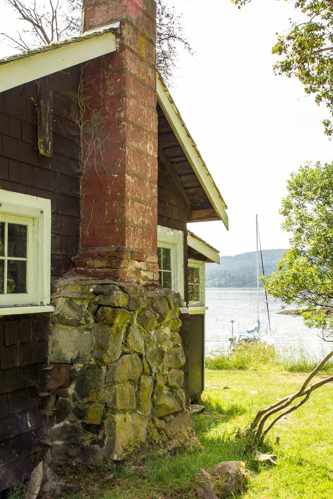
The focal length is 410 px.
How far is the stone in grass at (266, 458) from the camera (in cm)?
431.6
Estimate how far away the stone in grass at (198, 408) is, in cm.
669.9
